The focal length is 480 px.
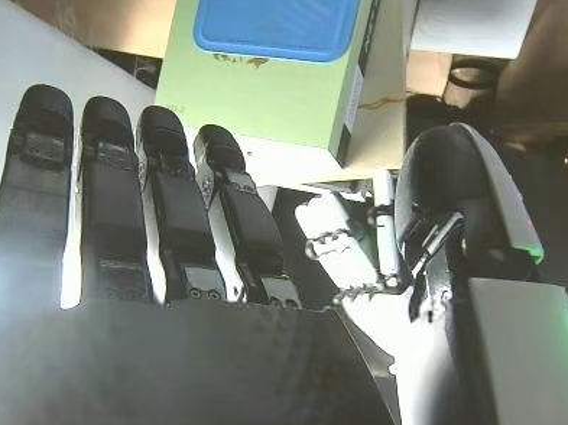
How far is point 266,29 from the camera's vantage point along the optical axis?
0.446m

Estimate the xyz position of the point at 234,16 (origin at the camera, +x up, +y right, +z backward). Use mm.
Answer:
(172, -44, -457)

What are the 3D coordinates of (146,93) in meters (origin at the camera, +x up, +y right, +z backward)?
(0.149, -0.174, -0.639)

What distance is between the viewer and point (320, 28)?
0.432 metres

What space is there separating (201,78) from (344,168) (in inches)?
6.10

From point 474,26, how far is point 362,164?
359mm

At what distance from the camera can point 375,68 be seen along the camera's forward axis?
0.483m

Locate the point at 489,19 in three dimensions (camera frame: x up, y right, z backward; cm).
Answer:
(25.3, 27.1, -67.4)

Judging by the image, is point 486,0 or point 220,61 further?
point 486,0

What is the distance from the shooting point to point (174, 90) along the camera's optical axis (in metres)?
0.464

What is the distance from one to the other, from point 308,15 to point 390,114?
4.64 inches

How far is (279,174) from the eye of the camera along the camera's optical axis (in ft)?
1.728

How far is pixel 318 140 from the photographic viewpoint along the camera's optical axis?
1.375 ft

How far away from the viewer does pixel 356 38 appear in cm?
43.4

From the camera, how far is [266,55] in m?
0.442

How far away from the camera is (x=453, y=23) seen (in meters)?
0.706

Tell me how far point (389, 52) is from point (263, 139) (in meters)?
0.156

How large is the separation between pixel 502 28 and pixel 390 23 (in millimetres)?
286

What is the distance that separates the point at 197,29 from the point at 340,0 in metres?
0.131

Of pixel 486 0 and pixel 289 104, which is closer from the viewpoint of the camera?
pixel 289 104
